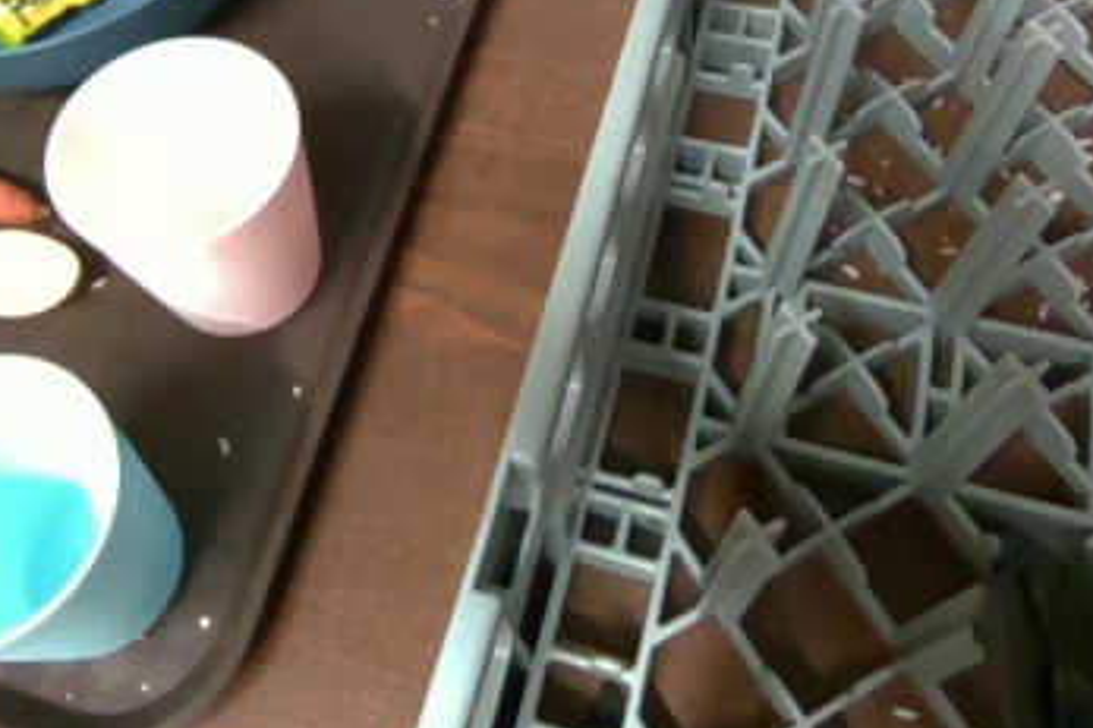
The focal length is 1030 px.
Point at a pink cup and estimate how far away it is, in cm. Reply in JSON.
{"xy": [177, 159], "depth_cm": 34.2}
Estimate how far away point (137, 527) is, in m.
0.276
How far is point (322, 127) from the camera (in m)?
0.404
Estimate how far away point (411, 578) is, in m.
0.316
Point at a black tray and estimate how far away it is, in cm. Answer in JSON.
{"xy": [338, 7], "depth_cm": 43.5}
